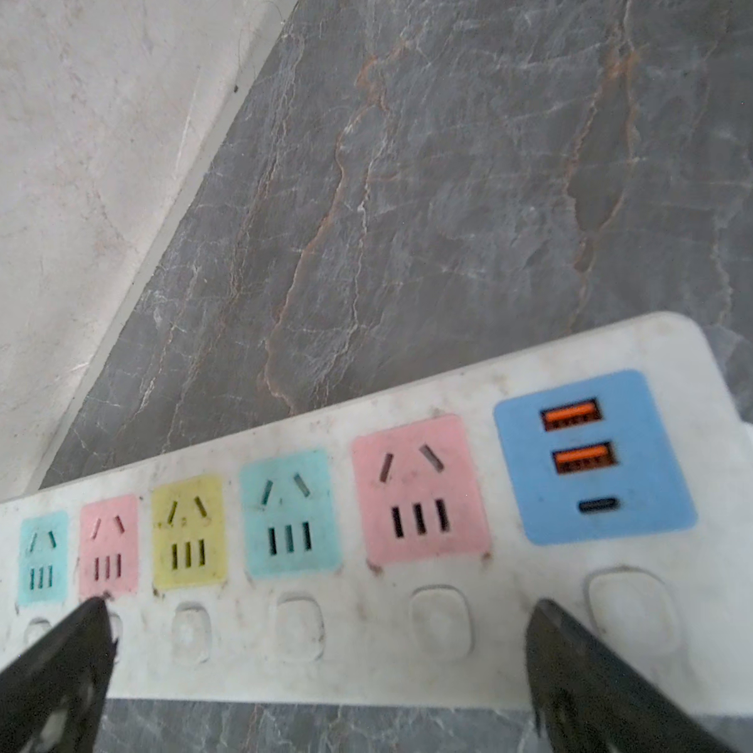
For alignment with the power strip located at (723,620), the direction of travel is right.
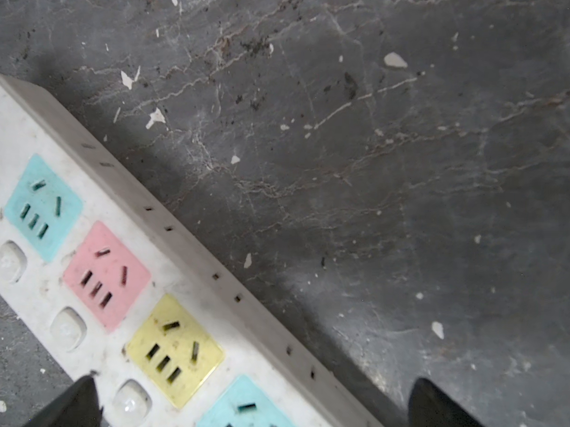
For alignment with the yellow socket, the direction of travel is left.
